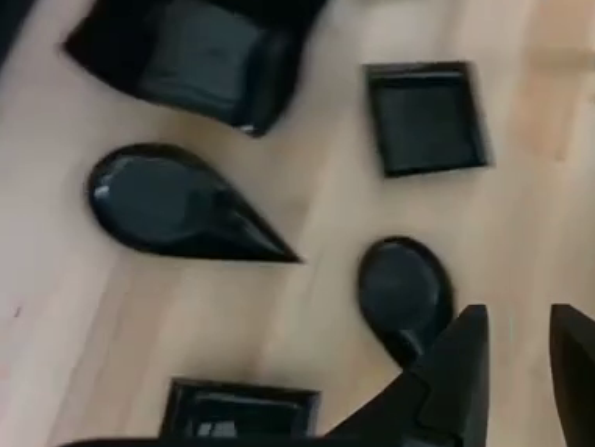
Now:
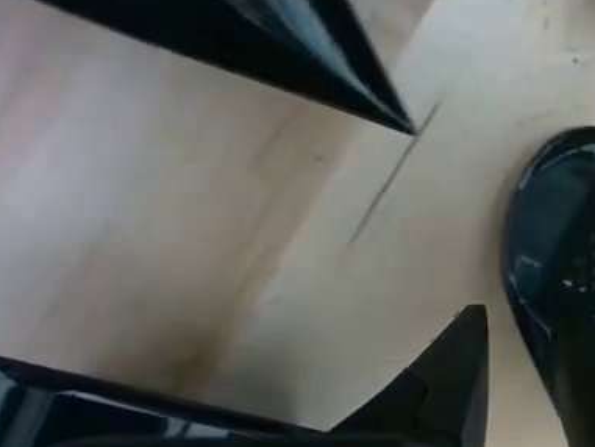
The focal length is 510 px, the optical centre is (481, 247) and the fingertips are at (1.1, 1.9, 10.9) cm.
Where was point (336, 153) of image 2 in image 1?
[283, 281]
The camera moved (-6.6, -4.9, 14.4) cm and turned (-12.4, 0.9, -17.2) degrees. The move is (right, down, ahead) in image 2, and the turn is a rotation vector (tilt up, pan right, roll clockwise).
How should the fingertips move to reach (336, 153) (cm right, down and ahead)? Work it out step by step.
Match in image 1: (283, 281)
Lens distortion: too large to triangulate
Estimated depth: about 10.1 cm
Right of the camera = (x - centre x) * depth / focal length = (336 - 481) * 10.1 / 510 = -2.9 cm
Down from the camera = (y - centre y) * depth / focal length = (153 - 247) * 10.1 / 510 = -1.9 cm
Offset = (right, down, depth) - fingertips = (-2.9, -1.9, 10.1) - (1.1, 1.9, 10.9) = (-4.0, -3.8, -0.8) cm
Would the fingertips close on that exact spot? no
